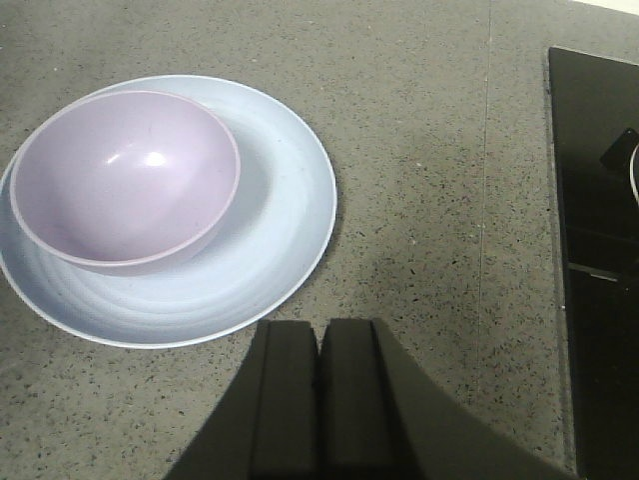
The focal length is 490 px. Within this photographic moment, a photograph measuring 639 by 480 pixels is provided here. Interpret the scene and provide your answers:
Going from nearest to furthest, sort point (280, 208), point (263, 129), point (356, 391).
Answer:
point (356, 391), point (280, 208), point (263, 129)

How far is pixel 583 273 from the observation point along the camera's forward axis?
359mm

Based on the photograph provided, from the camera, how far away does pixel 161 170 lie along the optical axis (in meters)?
0.359

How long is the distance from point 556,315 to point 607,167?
6.09 inches

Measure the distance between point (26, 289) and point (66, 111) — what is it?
4.55 inches

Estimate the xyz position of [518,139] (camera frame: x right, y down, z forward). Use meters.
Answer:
(0.175, -0.073, 0.435)

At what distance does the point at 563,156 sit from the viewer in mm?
421

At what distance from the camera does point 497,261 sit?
364 mm

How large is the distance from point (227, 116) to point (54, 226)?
15.5cm

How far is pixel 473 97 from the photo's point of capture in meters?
0.459

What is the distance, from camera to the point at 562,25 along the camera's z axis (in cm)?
53.6

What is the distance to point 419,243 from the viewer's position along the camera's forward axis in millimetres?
366

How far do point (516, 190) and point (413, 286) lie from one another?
5.14 inches

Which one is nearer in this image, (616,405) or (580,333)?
(616,405)

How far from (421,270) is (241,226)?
13.3 cm

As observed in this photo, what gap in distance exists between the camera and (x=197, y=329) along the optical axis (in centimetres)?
29.8

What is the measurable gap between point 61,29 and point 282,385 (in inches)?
19.00

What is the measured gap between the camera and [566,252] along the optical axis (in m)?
0.368

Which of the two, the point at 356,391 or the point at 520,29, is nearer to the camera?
the point at 356,391

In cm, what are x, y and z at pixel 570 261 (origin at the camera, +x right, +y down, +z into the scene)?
(18.4, 2.8, 36.4)

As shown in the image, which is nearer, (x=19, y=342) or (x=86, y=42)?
(x=19, y=342)

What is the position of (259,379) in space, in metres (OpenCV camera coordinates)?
(-0.011, 0.028, 0.088)

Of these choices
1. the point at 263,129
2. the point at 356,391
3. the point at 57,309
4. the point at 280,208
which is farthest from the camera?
the point at 263,129
